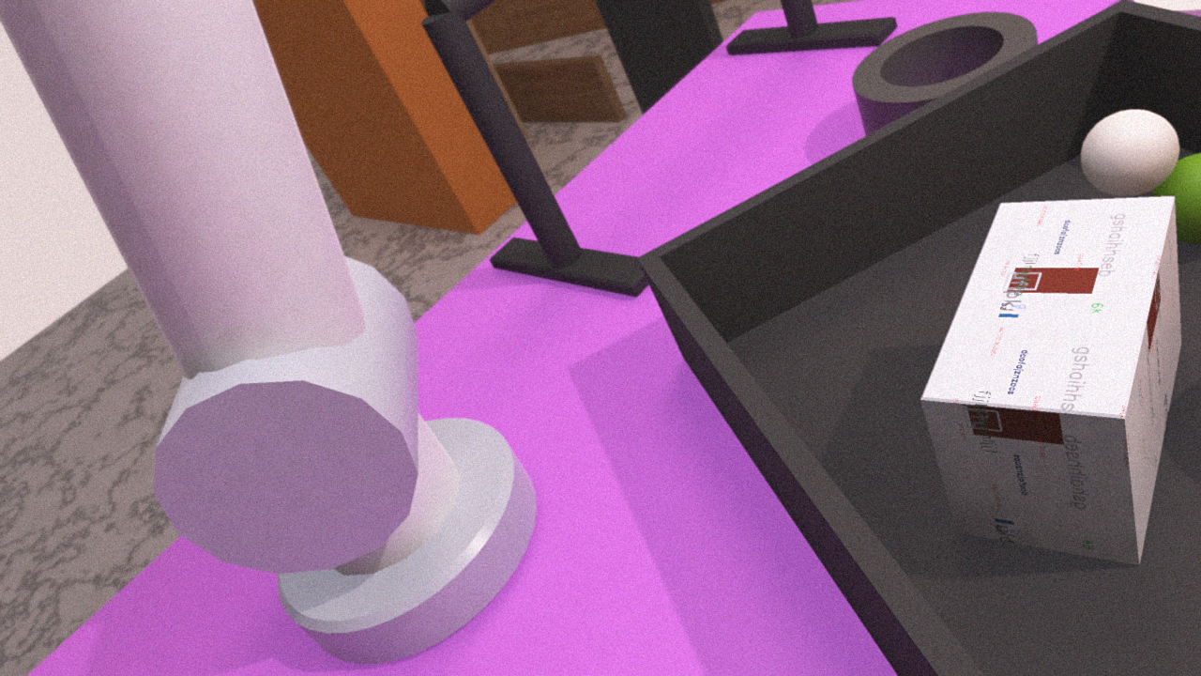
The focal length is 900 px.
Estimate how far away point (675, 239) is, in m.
0.486
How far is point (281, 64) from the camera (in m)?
3.029
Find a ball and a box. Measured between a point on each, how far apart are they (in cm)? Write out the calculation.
Ball: at (1130, 153), depth: about 40.5 cm
Box: at (1061, 376), depth: about 30.3 cm
Difference across the image: about 12.7 cm
Depth difference = 40.5 - 30.3 = 10.2 cm
Distance = sqrt(difference across the image^2 + depth difference^2) = sqrt(12.7^2 + 10.2^2) = 16.3 cm
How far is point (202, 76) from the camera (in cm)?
31.2
